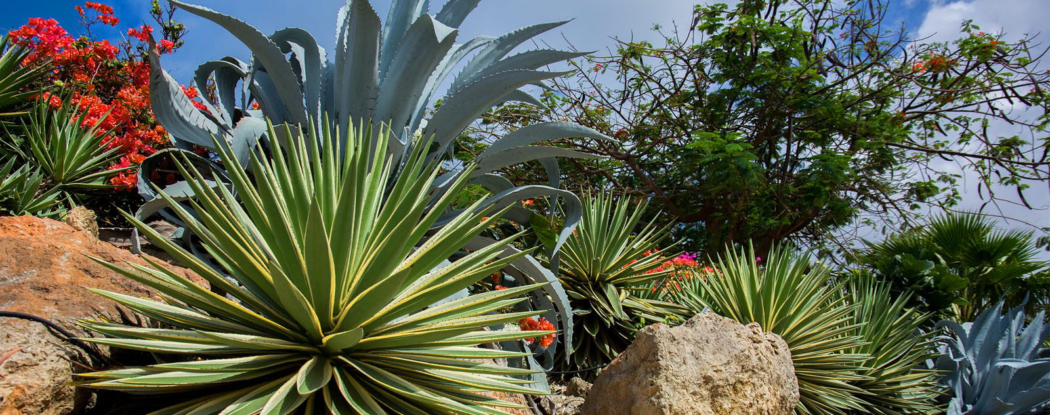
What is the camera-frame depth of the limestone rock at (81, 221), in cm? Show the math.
Edge pixels: (63, 217), (98, 235)
Physical span across the line of sight ≈ 16.3 cm
Span in pixels = √((98 − 63)² + (235 − 217)²) = 39 px
Focal length ≈ 600 px
Depth = focal length × physical span ÷ span in pixels = 600 × 16.3 ÷ 39 = 250.8 cm
